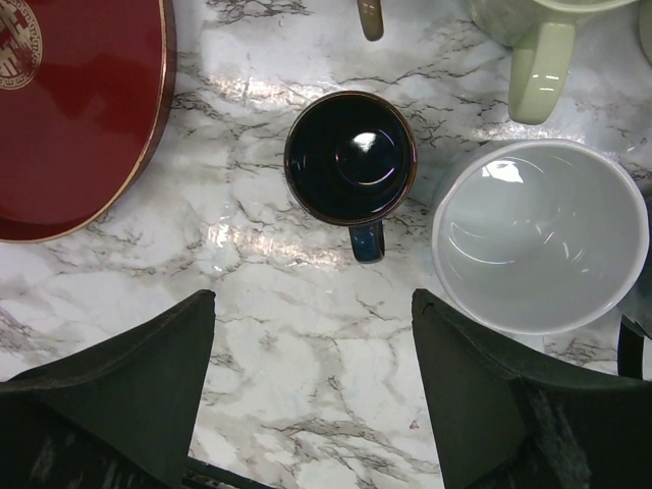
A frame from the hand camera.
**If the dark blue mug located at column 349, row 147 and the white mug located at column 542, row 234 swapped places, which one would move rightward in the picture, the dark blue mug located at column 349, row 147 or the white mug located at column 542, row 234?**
the dark blue mug

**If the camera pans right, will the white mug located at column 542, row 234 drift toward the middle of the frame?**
yes

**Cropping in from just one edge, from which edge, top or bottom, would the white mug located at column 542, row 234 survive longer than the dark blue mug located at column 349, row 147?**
top

